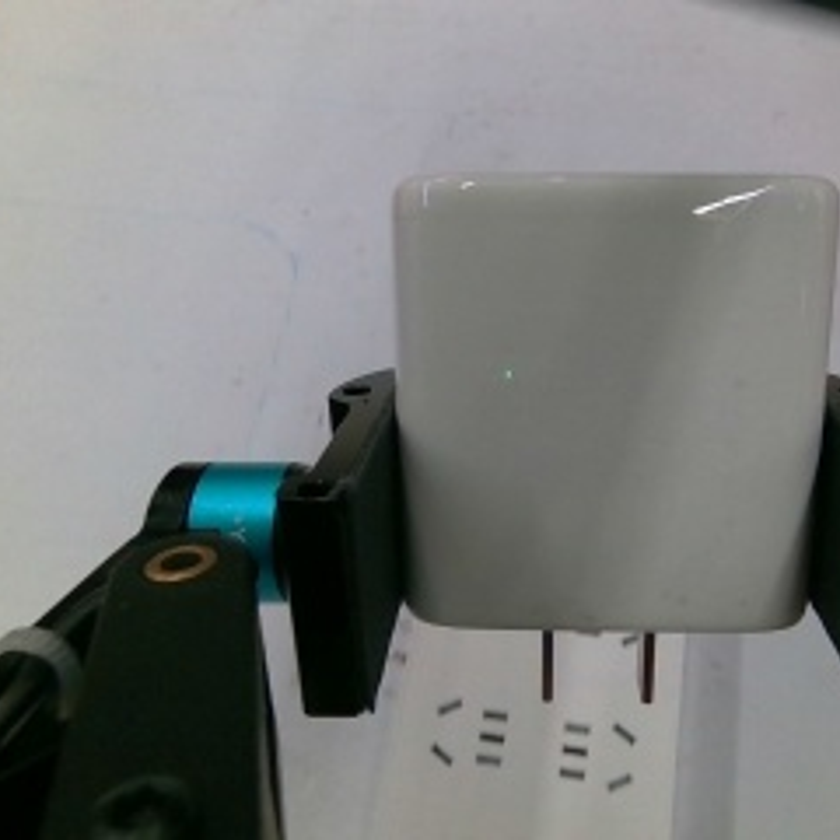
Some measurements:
[request] How far off is the glossy white plug-in charger @ (617, 295) from whoever took this picture?
A. 12.9 centimetres
B. 8.1 centimetres
[reply] B
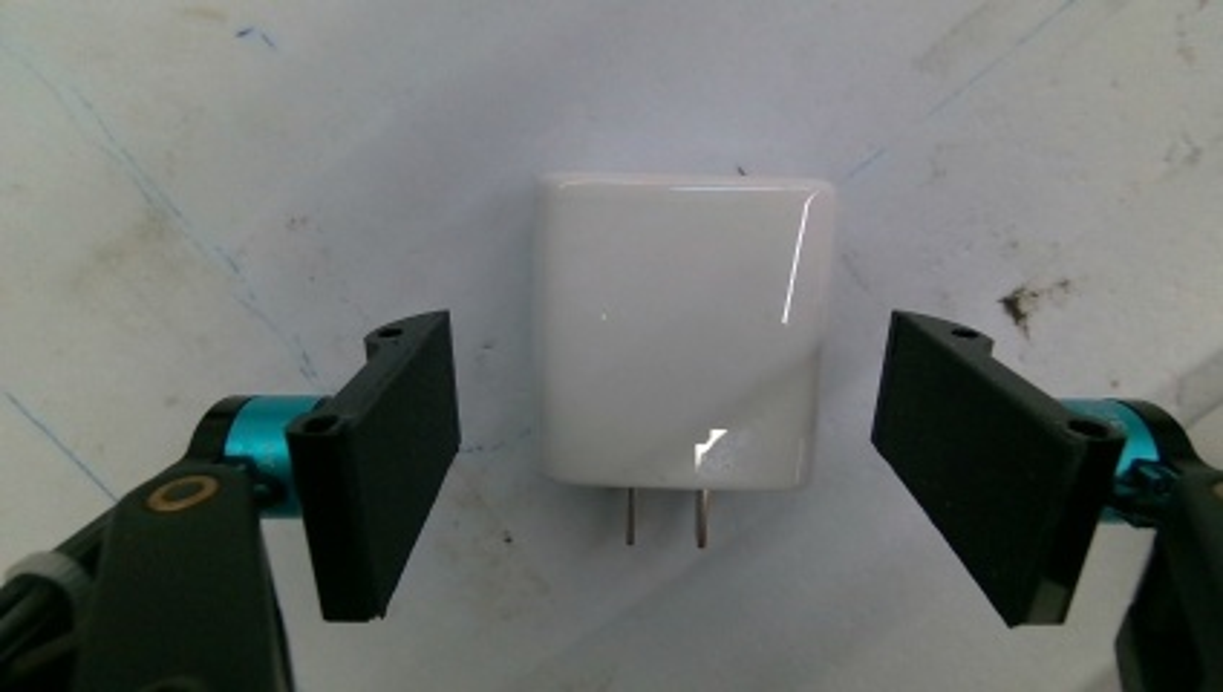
[request] How far off is the white charger @ (682, 260) from whoever took this picture?
A. 9.7 centimetres
B. 21.0 centimetres
C. 4.5 centimetres
[reply] A
